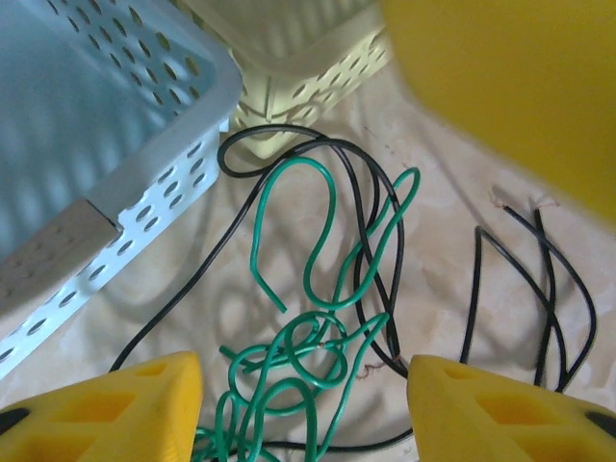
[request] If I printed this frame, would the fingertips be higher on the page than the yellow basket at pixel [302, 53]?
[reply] no
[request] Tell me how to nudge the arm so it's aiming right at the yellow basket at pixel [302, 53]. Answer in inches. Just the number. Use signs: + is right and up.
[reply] (0.0, 2.8)
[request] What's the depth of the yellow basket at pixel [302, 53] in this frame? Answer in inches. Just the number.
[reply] 5.1
